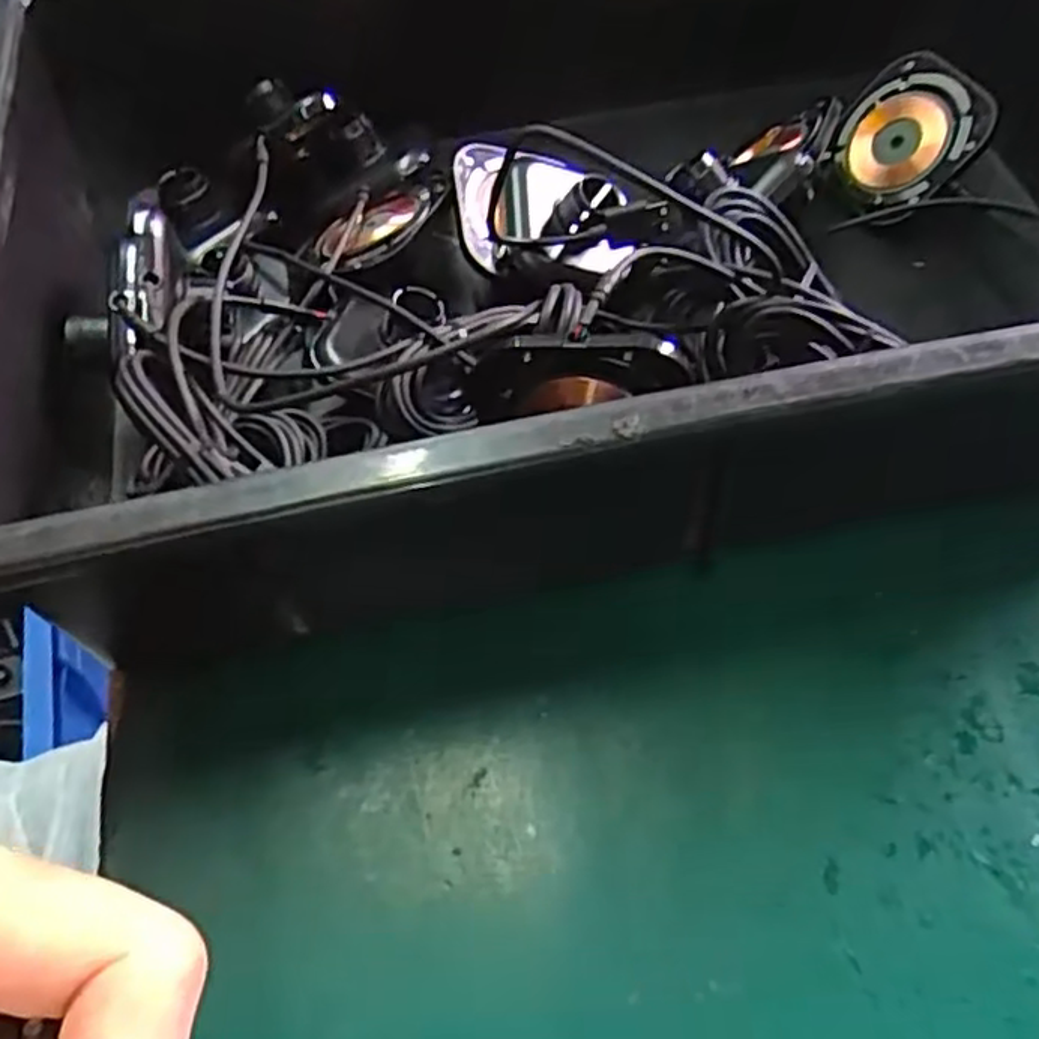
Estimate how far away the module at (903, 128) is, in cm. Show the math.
Edge pixels: (846, 196), (972, 79)
True size ≈ 7.0 cm
Apparent size = sqrt((972 - 846)^2 + (196 - 79)^2) = 172 px
Focal length ≈ 900 px
Depth = focal length * true size / apparent size = 900 * 7.0 / 172 = 36.6 cm
